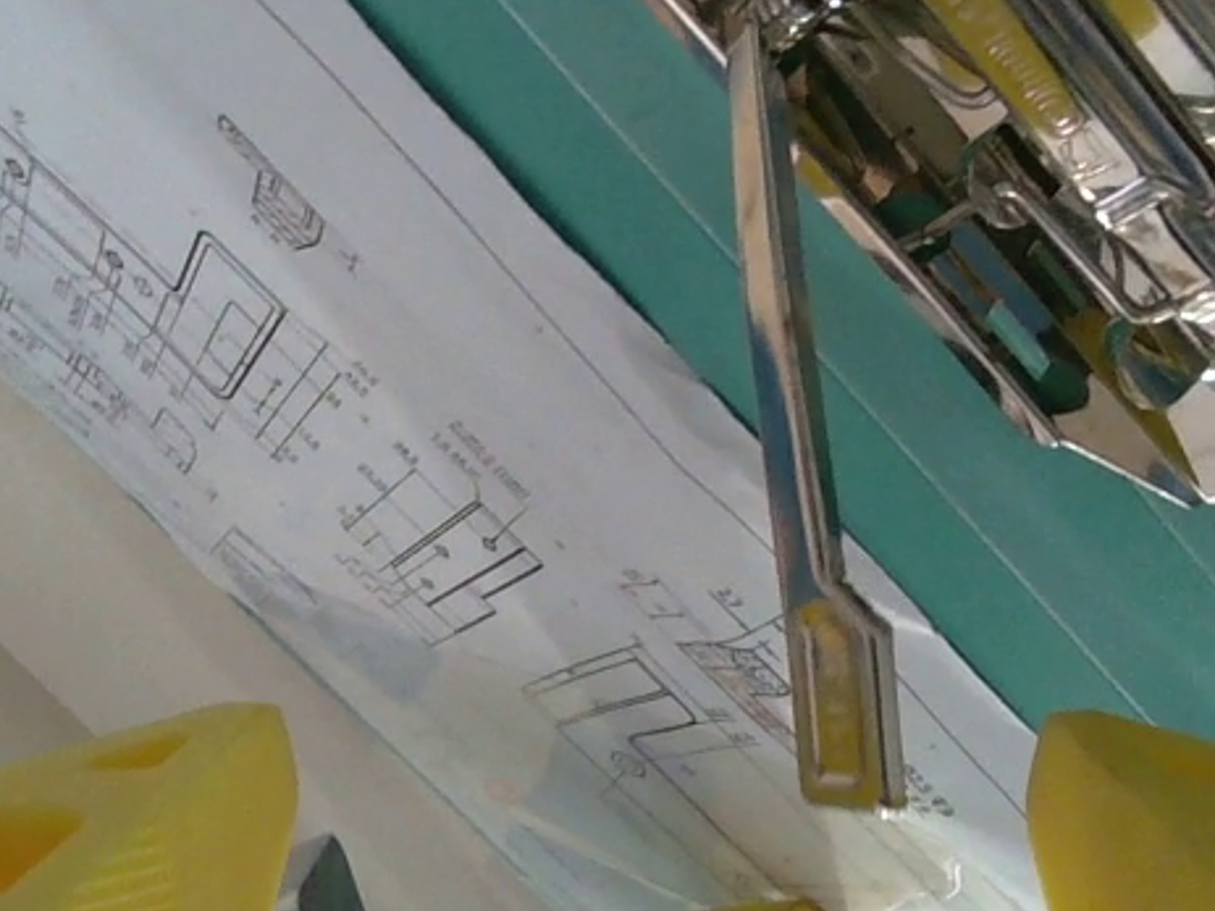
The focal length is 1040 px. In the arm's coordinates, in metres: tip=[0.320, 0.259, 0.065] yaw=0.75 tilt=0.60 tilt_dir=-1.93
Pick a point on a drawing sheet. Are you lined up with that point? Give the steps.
Drawing sheet: at (119, 129)
Where the gripper would land if lowered vertically: (872, 438)
Error right in the picture ≈ -0.135 m
Error up in the picture ≈ 0.006 m
Picture right, in the arm's axes = (cos(yaw), sin(yaw)) = (cos(0.75), sin(0.75)) = (0.732, 0.682)
Picture up, in the arm's axes = (-sin(yaw), cos(yaw)) = (-0.682, 0.732)
Move = error right · picture right + error up · picture up = -0.135 · (0.732, 0.682) + 0.006 · (-0.682, 0.732) = (-0.103, -0.088) m
Target = tip + move = (0.320, 0.259) + (-0.103, -0.088) = (0.217, 0.171) m
Distance to move = √((-0.103)² + (-0.088)²) = 0.135 m
Lined up (within 0.02 m)? 0.135 ≥ 0.02, so no
